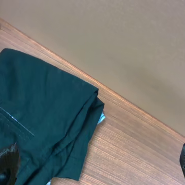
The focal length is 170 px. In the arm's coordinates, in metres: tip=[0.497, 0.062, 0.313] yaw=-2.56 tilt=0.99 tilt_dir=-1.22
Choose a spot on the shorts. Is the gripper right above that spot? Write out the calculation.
Shorts: pixel (24, 113)
Going straight down, the gripper lands at: (53, 173)
Error right in the picture: about -0.076 m
Error up in the picture: about 0.115 m
Picture right, in the arm's axes = (cos(yaw), sin(yaw)) = (cos(-2.56), sin(-2.56)) = (-0.836, -0.549)
Picture up, in the arm's axes = (-sin(yaw), cos(yaw)) = (0.549, -0.836)
Move = error right * picture right + error up * picture up = -0.076 * (-0.836, -0.549) + 0.115 * (0.549, -0.836) = (0.127, -0.054) m
Goal = tip + move = (0.497, 0.062) + (0.127, -0.054) = (0.624, 0.008) m
Distance to move = sqrt(0.127^2 + (-0.054)^2) = 0.138 m
Lined up (within 0.02 m)? 0.138 >= 0.02, so no
